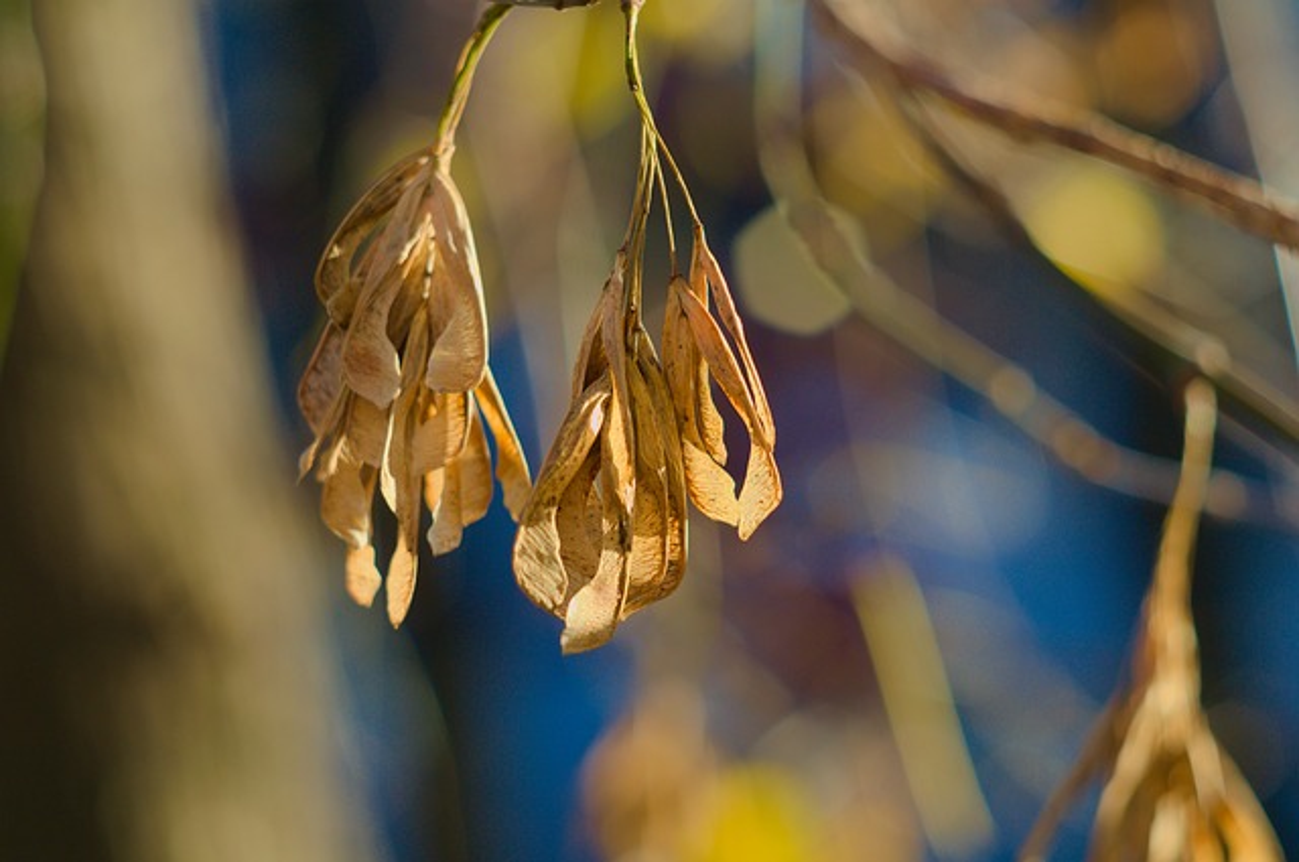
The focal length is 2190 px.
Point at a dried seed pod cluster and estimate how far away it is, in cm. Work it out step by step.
Pixel: (404, 380)
Opposite edges: (396, 623), (404, 161)
Size in the image = sqrt((404 - 396)^2 + (623 - 161)^2) = 462 px
True size: about 7.0 cm
Depth = focal length * true size / size in the image = 2190 * 7.0 / 462 = 33.2 cm
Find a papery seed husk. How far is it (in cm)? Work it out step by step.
Pixel: (650, 508)
Opposite edges: (636, 366), (654, 601)
Size in the image = sqrt((654 - 636)^2 + (601 - 366)^2) = 236 px
True size: about 3.3 cm
Depth = focal length * true size / size in the image = 2190 * 3.3 / 236 = 30.6 cm
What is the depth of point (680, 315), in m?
0.325
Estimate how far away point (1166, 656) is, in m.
0.458
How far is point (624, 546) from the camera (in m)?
0.302
